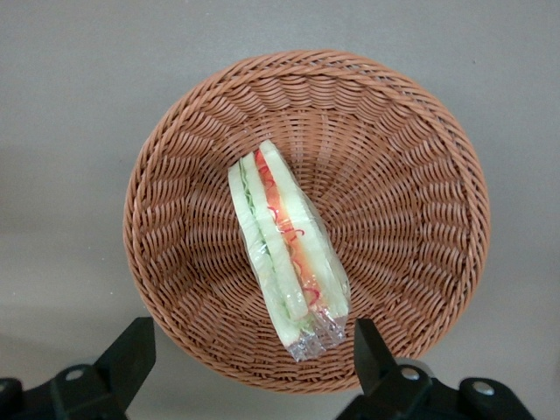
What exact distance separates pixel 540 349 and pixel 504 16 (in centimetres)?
32.9

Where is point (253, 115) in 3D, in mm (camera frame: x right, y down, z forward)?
(-25, -83, 286)

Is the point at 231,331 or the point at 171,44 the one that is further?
the point at 231,331

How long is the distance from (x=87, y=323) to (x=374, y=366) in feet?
1.155

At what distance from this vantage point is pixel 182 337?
0.299 m

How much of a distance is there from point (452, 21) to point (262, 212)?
22.1 cm

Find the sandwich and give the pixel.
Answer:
(284, 249)

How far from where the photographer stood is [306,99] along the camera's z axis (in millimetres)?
271

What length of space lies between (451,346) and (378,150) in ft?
0.751

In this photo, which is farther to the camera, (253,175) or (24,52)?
(24,52)

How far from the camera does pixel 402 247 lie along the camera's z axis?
0.312m

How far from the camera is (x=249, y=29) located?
0.920 ft

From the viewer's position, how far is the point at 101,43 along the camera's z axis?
28.6cm

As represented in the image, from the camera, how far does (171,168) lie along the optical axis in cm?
27.5

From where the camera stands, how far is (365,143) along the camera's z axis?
0.290 meters

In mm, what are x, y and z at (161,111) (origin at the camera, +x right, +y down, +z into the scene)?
(-107, -92, 301)

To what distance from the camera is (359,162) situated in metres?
0.291
